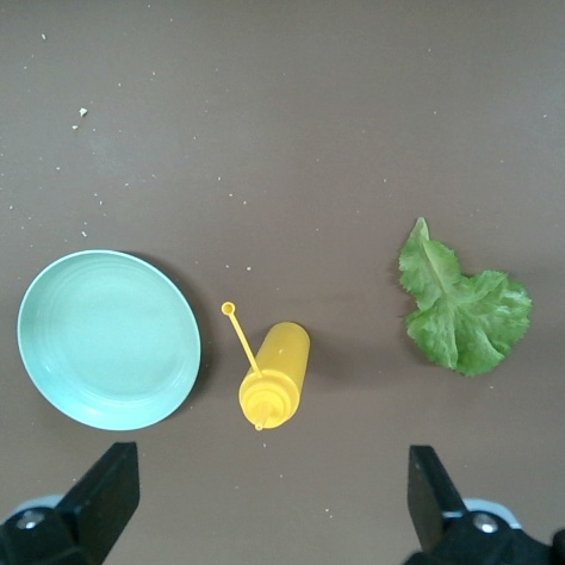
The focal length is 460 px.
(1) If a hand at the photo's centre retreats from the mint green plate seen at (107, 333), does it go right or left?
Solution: Right.
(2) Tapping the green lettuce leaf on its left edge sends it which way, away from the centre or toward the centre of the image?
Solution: Away from the centre.
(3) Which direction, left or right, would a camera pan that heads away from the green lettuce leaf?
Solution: Left.
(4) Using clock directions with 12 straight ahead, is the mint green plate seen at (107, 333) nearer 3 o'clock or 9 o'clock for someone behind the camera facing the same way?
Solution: 9 o'clock.
